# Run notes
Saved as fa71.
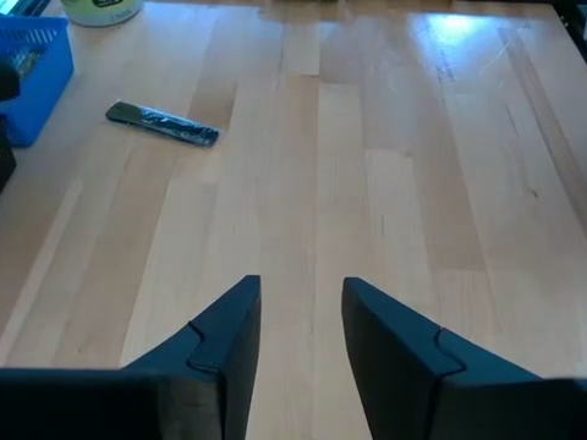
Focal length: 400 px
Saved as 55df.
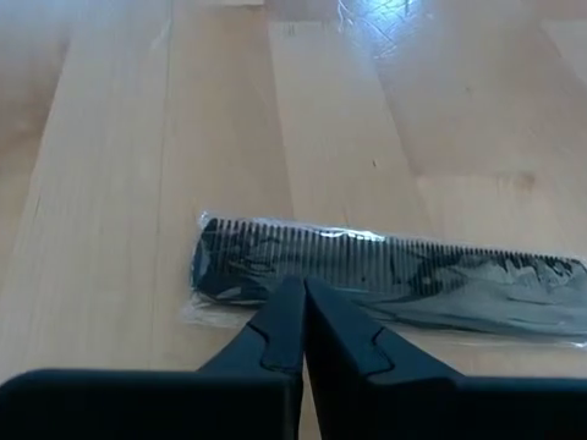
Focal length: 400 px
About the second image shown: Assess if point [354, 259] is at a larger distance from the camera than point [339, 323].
Yes.
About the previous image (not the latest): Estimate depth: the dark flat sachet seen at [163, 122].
It's 0.407 metres away.
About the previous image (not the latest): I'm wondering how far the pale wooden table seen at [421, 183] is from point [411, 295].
0.118 metres or so.
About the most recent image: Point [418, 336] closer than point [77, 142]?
Yes.
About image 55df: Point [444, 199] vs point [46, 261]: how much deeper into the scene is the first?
Depth difference is 0.028 metres.
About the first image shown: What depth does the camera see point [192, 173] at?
The camera is 0.377 metres from point [192, 173].
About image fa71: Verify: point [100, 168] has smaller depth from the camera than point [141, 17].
Yes.
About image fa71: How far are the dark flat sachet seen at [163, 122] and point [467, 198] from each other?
It's about 0.311 metres.
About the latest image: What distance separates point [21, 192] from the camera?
Estimated at 0.132 metres.
